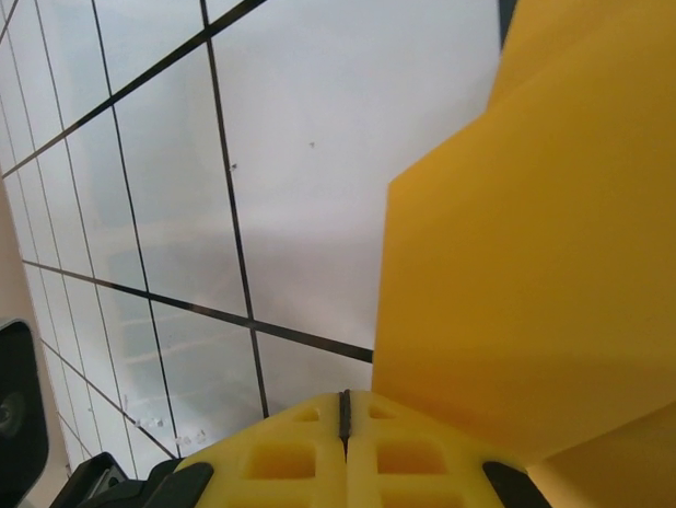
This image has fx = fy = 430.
the depth at point <412, 125>? Give it in inches. Digits only.
3.7
Depth to point <280, 320>, please. Give it in inches. Digits only.
5.7
What's the distance to point <155, 253> from the camera position? Give it in inches. Digits only.
8.3
Could you estimate how far point <136, 219> is from the camera? Give it in inches. Digits only.
8.7
quick check: point <211, 344> or point <596, 268> closer to cam?
point <596, 268>
Length of the straight line joining point <211, 344> and point <136, 219>? Give it in inches. Digits only.
3.2
Point <440, 87>: more than 2 in from the lens or not? Reply YES or NO.
YES
